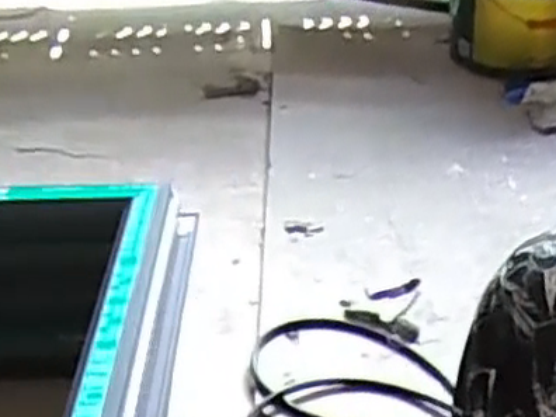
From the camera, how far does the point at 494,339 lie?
529mm

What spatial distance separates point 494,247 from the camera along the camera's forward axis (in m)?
1.365

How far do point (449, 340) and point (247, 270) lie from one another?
299mm

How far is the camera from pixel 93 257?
1.077 meters

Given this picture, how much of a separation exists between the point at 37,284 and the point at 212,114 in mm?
685

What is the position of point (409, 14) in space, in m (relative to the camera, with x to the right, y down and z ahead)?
(0.282, -0.416, 2.006)

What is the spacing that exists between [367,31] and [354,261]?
79.1 cm

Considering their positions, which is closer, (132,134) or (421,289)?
(421,289)

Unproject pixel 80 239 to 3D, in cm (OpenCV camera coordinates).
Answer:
(-21.9, 3.4, 107.0)

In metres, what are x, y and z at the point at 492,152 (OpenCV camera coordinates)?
(0.349, -0.091, 1.525)

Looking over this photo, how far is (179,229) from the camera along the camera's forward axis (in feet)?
3.416

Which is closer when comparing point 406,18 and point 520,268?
point 520,268

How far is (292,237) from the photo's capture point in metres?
1.399

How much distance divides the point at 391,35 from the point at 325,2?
0.225 meters

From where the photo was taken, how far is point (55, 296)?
1.109m

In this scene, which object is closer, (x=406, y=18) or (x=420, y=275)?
(x=420, y=275)

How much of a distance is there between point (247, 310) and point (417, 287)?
0.754 feet

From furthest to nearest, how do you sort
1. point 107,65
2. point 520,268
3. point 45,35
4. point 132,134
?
point 45,35 → point 107,65 → point 132,134 → point 520,268

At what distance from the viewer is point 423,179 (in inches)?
58.48

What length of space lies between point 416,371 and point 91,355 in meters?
0.482

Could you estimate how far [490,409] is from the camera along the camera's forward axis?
0.528m

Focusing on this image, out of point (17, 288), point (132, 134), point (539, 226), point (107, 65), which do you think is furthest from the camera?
point (107, 65)

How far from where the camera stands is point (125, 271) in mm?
905
